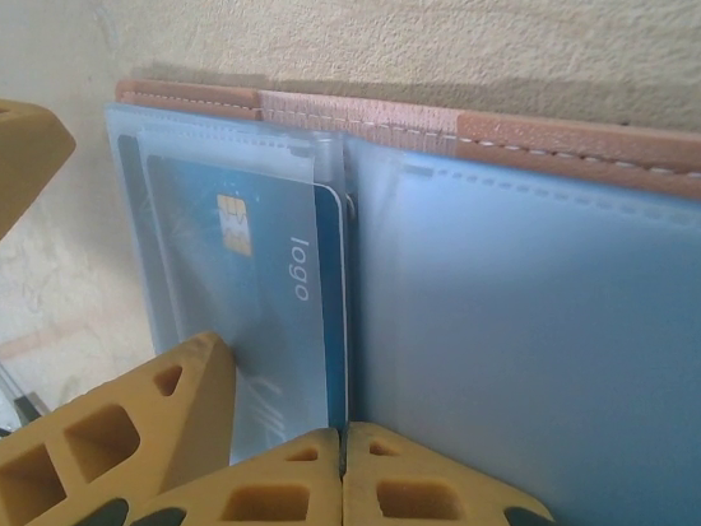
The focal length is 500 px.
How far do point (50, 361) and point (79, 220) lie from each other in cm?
18.2

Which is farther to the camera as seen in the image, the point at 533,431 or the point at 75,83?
the point at 75,83

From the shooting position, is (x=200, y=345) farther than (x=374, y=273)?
Yes

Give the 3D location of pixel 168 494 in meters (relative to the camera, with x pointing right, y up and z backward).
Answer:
(-0.024, -0.031, -0.066)

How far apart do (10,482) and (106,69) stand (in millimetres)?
108

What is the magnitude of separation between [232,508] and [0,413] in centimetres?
77.4

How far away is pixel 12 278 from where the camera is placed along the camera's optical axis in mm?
340

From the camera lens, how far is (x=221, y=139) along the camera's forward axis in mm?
86

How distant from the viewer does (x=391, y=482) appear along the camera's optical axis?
7.1 cm

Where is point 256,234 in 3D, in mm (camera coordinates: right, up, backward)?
(-16, 5, -87)

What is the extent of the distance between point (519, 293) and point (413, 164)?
0.070 ft

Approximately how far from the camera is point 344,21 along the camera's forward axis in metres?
0.076

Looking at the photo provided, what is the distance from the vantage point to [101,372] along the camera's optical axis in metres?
0.241

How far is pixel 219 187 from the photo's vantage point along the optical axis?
0.090 m

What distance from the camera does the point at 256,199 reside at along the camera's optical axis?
8.4 cm

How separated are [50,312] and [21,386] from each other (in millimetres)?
271

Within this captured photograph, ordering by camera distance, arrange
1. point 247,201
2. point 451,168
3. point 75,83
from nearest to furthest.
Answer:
point 451,168
point 247,201
point 75,83

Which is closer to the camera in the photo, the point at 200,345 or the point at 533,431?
the point at 533,431

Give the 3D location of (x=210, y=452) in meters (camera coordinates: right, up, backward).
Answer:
(-0.027, -0.036, -0.095)

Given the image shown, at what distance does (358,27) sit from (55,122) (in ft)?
0.389

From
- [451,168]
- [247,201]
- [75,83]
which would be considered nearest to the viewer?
[451,168]

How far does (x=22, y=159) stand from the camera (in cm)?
15.0

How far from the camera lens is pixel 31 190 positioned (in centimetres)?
15.8
